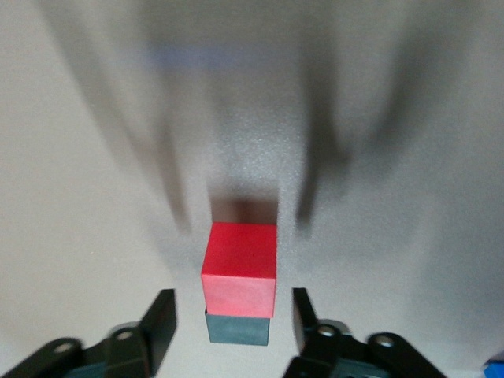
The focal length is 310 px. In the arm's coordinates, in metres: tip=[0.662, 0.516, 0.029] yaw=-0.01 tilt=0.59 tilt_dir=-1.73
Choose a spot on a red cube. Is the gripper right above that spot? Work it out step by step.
Red cube: at (238, 264)
Spot straight below the gripper: (233, 301)
Offset right in the image: about 0.004 m
Offset up in the image: about 0.030 m
Image right, in the arm's axes = (cos(yaw), sin(yaw)) = (cos(-0.01), sin(-0.01)) = (1.000, -0.010)
Image up, in the arm's axes = (-sin(yaw), cos(yaw)) = (0.010, 1.000)
Move = offset right * image right + offset up * image up = 0.004 * (1.000, -0.010) + 0.030 * (0.010, 1.000) = (0.004, 0.030) m
New position = tip + move = (0.662, 0.516) + (0.004, 0.030) = (0.666, 0.546) m
Length of the move = sqrt(0.004^2 + 0.030^2) = 0.030 m
Lined up (within 0.02 m)? 0.030 >= 0.02, so no
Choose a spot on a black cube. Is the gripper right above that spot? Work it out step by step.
Black cube: at (238, 329)
Spot straight below the gripper: (233, 301)
Offset right in the image: about 0.003 m
Offset up in the image: about -0.017 m
Image right, in the arm's axes = (cos(yaw), sin(yaw)) = (cos(-0.01), sin(-0.01)) = (1.000, -0.010)
Image up, in the arm's axes = (-sin(yaw), cos(yaw)) = (0.010, 1.000)
Move = offset right * image right + offset up * image up = 0.003 * (1.000, -0.010) + (-0.017) * (0.010, 1.000) = (0.003, -0.017) m
New position = tip + move = (0.662, 0.516) + (0.003, -0.017) = (0.665, 0.499) m
Length of the move = sqrt(0.003^2 + (-0.017)^2) = 0.017 m
Lined up (within 0.02 m)? 0.017 < 0.02, so yes
